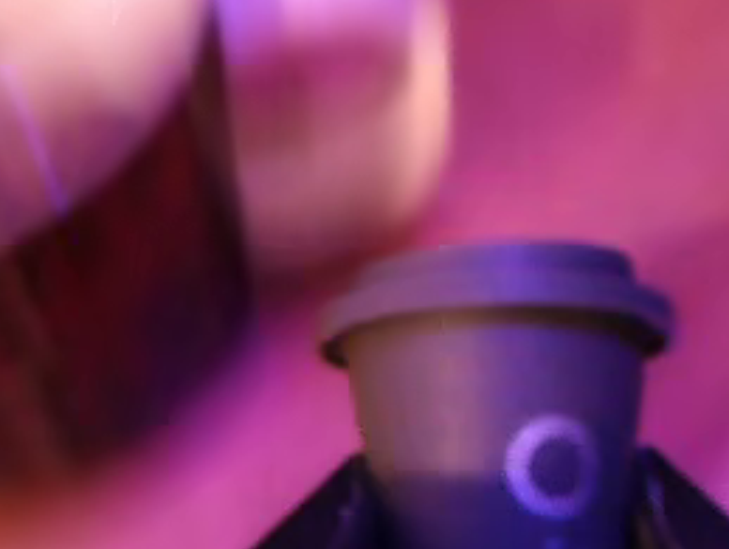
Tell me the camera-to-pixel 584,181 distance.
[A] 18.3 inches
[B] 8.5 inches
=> [B]
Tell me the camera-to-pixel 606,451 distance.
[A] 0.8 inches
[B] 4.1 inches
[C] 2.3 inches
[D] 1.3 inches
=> [B]
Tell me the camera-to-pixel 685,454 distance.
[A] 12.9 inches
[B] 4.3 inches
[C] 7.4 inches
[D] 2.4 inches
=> [C]
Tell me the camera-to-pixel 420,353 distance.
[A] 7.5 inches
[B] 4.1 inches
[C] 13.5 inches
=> [B]
